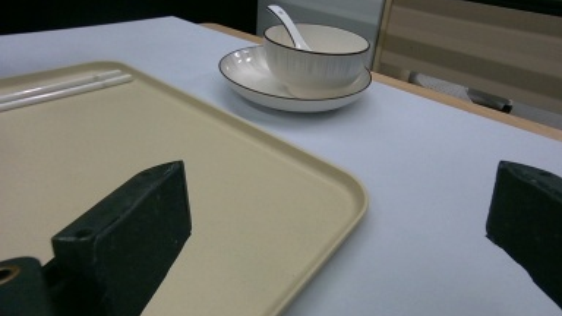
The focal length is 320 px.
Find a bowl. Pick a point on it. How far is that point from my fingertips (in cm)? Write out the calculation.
Where the fingertips would meet: at (334, 170), depth ≈ 11.2 cm
Bowl: at (324, 68), depth ≈ 30.8 cm
Ahead = object depth - fingertip depth = 30.8 - 11.2 = 19.6 cm
Right of the fingertips ≈ 0.5 cm
Down from the fingertips ≈ -8.8 cm
Distance = sqrt(ahead^2 + right^2 + down^2) = sqrt(19.6^2 + 0.5^2 + (-8.8)^2) = 21.5 cm
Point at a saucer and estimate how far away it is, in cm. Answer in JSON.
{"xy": [245, 69], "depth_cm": 39.5}
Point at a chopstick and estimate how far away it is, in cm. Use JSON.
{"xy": [41, 94], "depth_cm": 32.1}
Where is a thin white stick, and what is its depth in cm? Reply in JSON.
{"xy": [122, 79], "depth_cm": 36.0}
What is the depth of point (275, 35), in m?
0.362
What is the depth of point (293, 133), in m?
0.310
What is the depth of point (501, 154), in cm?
31.3
